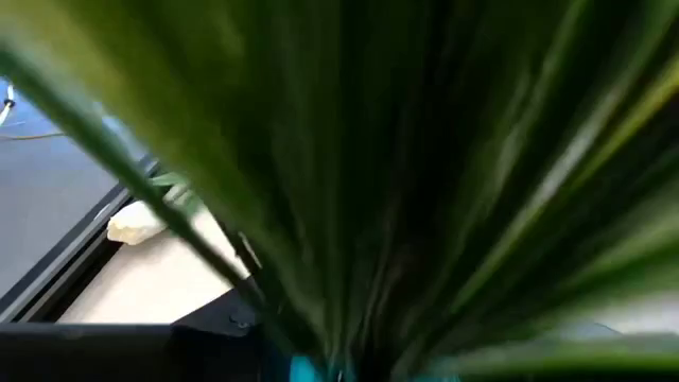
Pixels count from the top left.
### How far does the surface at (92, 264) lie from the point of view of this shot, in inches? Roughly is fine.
11 inches

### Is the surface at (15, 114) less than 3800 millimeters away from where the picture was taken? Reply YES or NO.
YES

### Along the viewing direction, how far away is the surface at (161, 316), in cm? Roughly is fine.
24 centimeters

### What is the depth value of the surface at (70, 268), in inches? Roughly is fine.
10 inches

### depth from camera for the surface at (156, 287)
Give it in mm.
262 millimeters

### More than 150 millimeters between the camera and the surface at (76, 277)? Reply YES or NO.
YES

